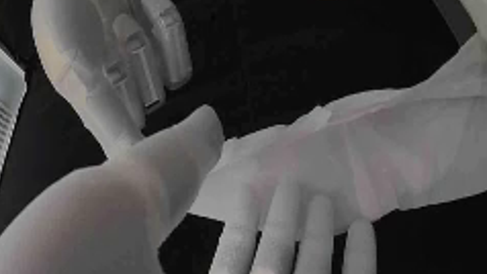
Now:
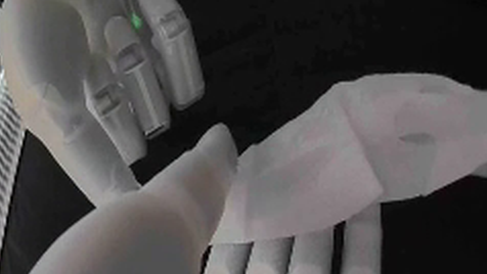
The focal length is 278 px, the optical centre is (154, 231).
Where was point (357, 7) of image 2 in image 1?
[326, 46]
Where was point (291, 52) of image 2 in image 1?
[263, 89]
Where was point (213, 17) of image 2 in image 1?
[190, 55]
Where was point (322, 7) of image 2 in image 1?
[293, 47]
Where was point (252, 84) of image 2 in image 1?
[226, 120]
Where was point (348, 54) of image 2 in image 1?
[317, 90]
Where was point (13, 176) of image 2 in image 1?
out of view
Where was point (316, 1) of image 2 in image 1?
[287, 41]
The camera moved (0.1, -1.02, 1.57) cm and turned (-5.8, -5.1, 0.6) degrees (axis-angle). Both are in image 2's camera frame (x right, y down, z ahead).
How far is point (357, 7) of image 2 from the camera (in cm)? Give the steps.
Match in image 1: (326, 46)
Lens distortion: too large to triangulate
Estimated depth ≈ 48.1 cm
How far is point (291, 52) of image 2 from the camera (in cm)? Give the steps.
Match in image 1: (263, 89)
Lens distortion: too large to triangulate
Estimated depth ≈ 56.9 cm
